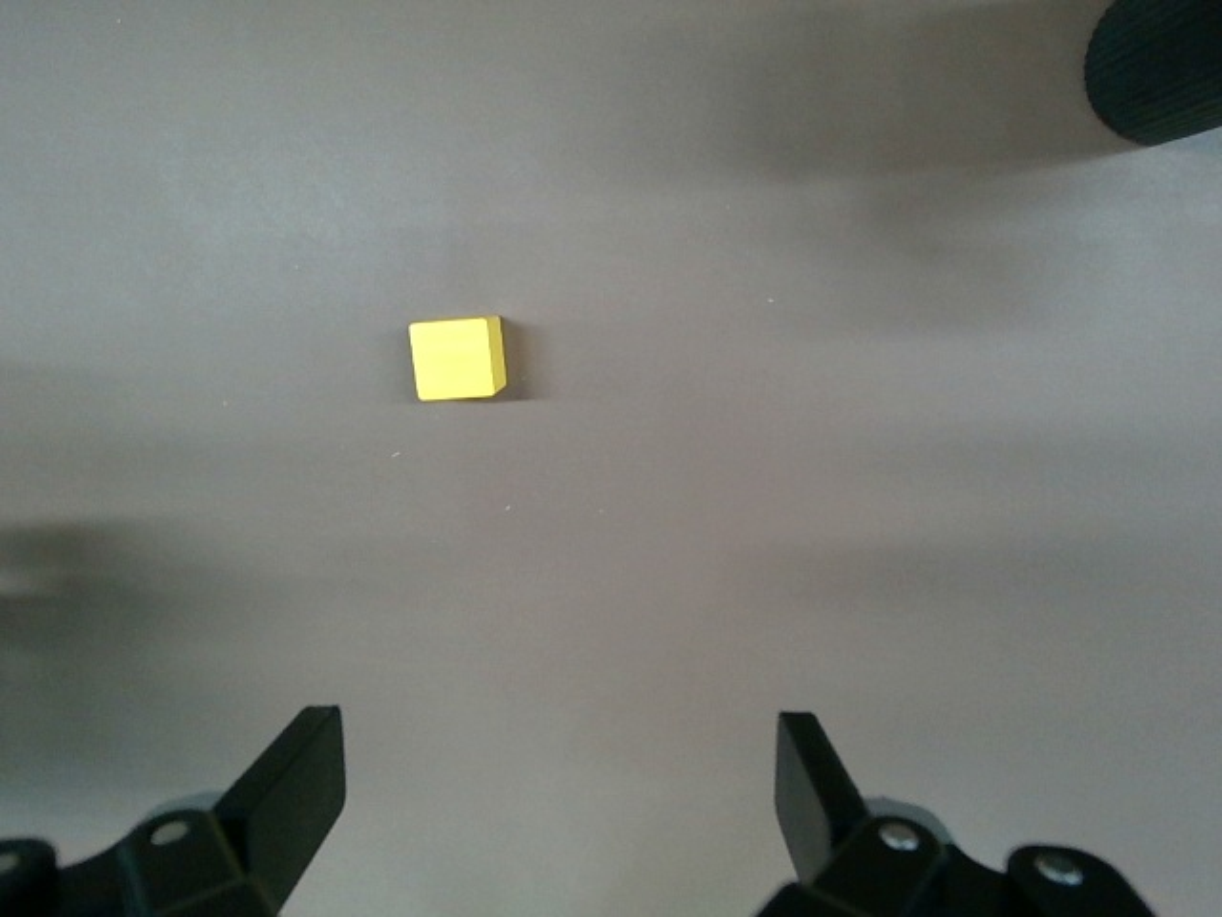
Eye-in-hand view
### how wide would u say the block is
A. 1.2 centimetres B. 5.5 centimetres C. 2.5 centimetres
B

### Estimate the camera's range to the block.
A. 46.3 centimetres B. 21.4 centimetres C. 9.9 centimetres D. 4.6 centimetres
A

